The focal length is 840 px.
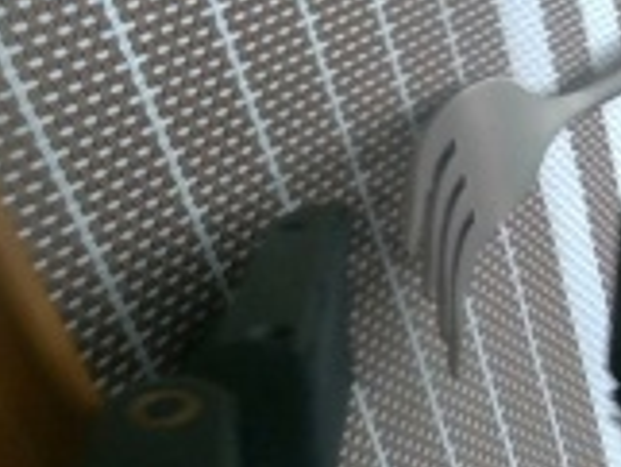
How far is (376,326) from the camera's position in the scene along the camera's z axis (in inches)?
4.77

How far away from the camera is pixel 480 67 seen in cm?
12.9

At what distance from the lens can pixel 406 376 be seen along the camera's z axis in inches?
4.96

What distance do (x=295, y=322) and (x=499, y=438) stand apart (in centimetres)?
8.3

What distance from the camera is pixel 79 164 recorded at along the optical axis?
0.09 meters

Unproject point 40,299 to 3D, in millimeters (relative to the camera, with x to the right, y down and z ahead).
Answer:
(-24, 6, 80)

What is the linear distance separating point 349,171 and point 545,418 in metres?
0.07

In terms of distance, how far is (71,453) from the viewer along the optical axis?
0.09 meters

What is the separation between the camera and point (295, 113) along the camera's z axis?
10.7cm

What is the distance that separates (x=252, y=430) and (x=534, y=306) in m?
0.09

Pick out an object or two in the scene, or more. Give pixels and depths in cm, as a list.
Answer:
- striped mat [229, 13]: 10.0 cm

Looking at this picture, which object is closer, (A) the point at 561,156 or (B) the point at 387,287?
(B) the point at 387,287

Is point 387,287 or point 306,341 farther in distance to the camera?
point 387,287

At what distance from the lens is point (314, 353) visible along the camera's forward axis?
0.07 metres

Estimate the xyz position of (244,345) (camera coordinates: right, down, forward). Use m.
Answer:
(-0.005, 0.009, 0.070)

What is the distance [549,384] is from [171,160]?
0.287ft

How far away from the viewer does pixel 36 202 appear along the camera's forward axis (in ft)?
0.29
